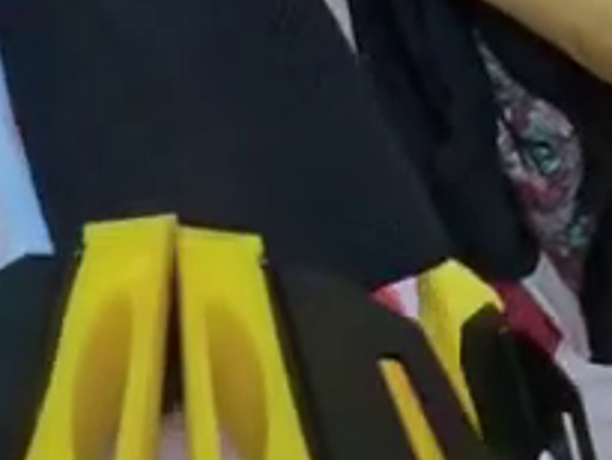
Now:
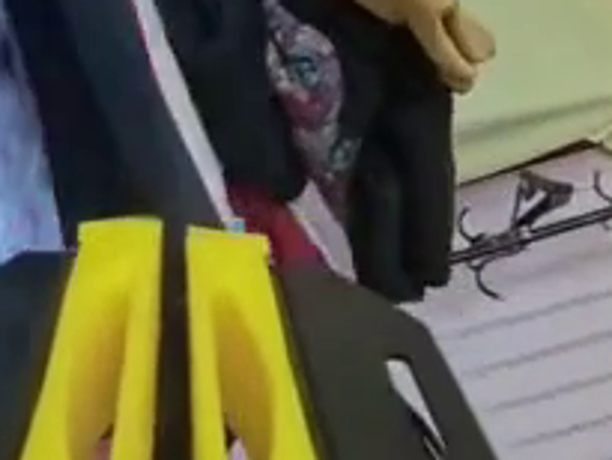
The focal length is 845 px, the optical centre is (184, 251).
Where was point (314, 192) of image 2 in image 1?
[548, 265]
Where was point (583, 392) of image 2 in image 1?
out of view
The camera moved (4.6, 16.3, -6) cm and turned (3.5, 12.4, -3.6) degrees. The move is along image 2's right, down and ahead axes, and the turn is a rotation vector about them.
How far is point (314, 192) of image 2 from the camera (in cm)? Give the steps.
In image 1: (548, 265)
Lens distortion: too large to triangulate
Estimated depth: about 101.0 cm
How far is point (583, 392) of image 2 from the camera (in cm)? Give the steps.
In image 1: out of view, so can't triangulate
Estimated depth: about 236.7 cm
